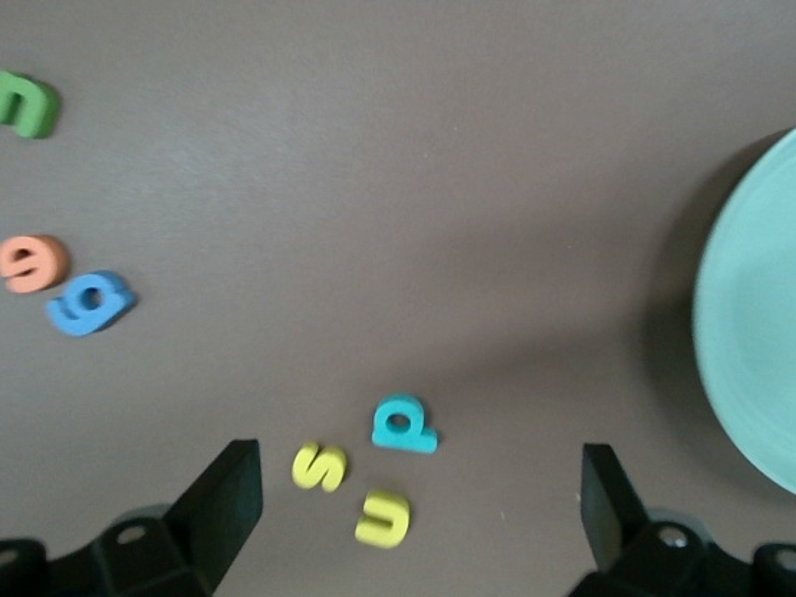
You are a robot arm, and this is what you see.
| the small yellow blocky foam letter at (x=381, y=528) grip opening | 2.2 centimeters |
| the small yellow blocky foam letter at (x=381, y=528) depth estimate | 27.3 centimeters |
